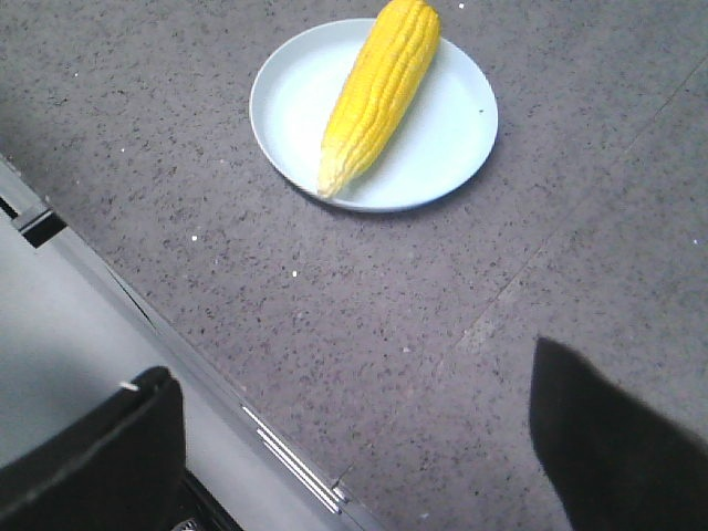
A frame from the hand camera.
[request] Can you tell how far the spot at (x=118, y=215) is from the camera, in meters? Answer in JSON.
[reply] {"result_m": 0.374}
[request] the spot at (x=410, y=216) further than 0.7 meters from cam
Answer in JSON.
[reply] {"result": false}
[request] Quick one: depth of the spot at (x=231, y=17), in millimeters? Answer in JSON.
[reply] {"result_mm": 471}
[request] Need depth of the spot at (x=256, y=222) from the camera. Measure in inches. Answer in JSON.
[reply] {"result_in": 14.8}
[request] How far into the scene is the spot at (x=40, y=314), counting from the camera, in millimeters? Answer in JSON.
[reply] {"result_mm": 1274}
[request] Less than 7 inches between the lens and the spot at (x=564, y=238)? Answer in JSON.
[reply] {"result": false}
